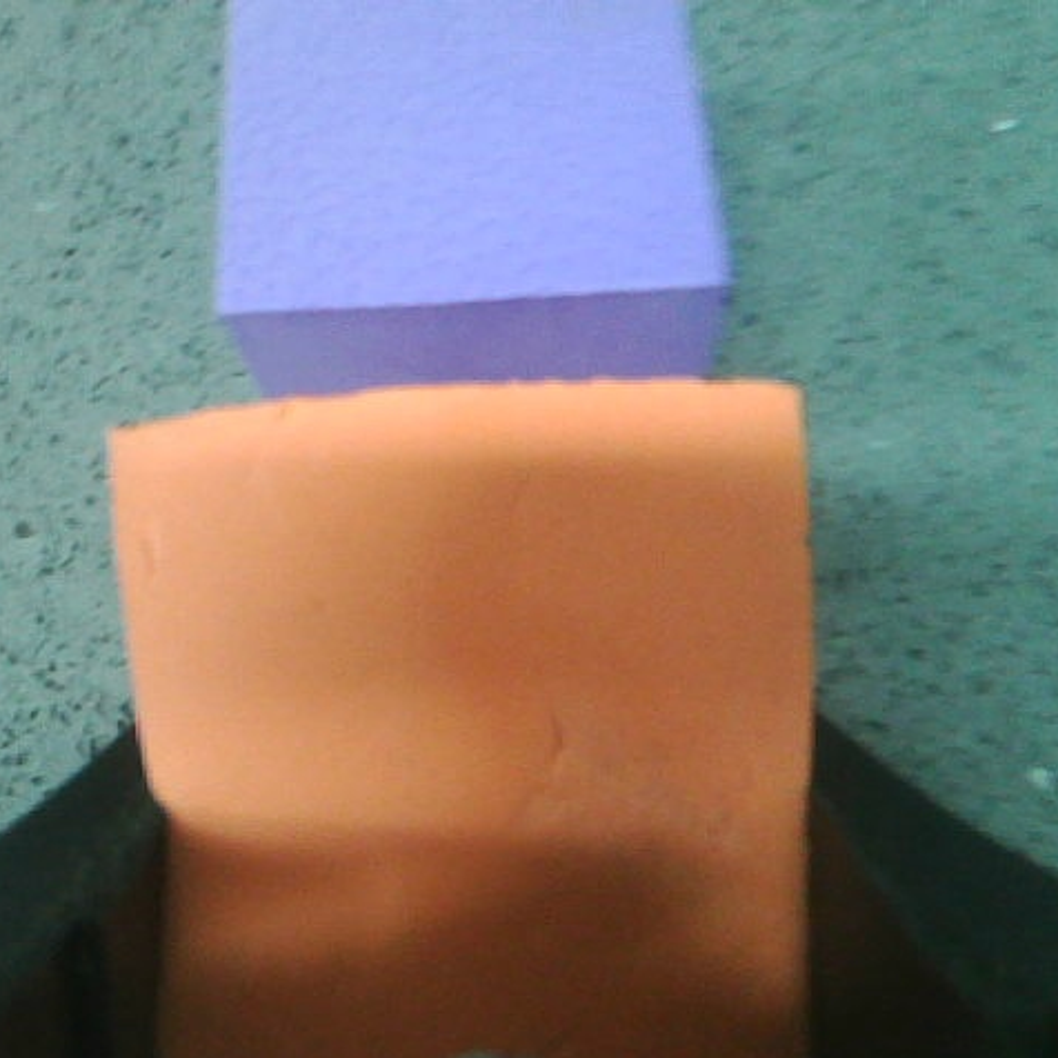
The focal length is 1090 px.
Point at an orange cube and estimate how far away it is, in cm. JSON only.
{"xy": [470, 670], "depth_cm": 8.4}
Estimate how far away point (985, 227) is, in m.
0.196
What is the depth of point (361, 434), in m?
0.084
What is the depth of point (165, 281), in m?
0.203
